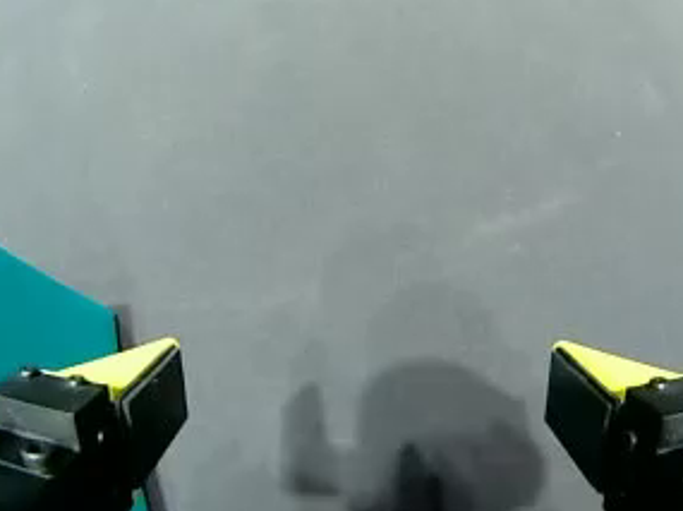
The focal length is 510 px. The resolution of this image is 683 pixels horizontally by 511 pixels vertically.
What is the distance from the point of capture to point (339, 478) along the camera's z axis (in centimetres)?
25.3

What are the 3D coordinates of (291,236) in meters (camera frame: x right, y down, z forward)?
(-0.030, -0.011, 0.299)

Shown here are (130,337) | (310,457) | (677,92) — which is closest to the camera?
(310,457)

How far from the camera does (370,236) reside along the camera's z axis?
29.5 cm

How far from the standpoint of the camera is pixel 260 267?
11.54 inches

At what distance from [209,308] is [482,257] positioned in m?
0.160

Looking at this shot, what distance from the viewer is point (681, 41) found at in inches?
13.01

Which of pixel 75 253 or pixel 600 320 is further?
pixel 75 253

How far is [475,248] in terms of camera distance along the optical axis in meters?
0.289

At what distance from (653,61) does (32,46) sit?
1.755 feet

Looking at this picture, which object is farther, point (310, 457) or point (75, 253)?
point (75, 253)

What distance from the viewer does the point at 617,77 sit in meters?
0.321

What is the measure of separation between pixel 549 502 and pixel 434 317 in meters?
0.126

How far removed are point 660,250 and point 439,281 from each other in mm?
146

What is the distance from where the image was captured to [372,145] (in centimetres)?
31.5

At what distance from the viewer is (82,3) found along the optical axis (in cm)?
38.1

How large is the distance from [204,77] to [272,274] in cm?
15.6

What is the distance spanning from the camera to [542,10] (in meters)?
0.346

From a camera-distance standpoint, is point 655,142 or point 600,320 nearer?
point 600,320

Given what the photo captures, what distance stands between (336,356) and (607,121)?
240 millimetres

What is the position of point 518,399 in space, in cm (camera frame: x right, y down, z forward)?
(9.4, 8.2, 25.9)

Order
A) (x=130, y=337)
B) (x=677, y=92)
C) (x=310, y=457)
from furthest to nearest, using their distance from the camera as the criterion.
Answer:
(x=677, y=92), (x=130, y=337), (x=310, y=457)

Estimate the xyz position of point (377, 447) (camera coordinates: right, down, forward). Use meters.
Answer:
(0.017, 0.103, 0.258)
